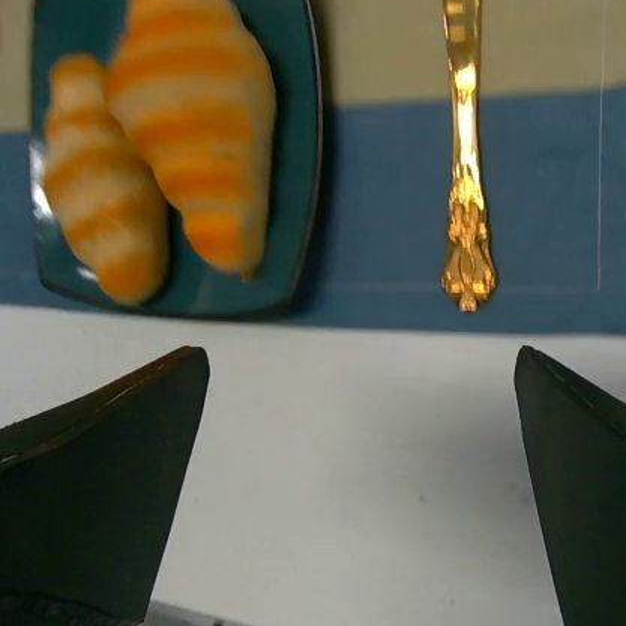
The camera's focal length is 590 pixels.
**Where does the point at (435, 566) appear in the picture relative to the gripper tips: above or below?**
below

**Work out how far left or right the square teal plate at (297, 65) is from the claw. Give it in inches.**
left by 1.4 in

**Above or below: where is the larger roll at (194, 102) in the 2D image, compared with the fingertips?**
above

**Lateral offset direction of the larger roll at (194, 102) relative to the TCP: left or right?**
left

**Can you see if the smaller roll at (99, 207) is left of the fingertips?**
yes

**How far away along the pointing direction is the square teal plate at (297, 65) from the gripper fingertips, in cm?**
about 17.3 cm

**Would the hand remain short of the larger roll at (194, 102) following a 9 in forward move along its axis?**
no

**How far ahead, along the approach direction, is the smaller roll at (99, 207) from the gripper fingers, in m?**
about 0.135 m

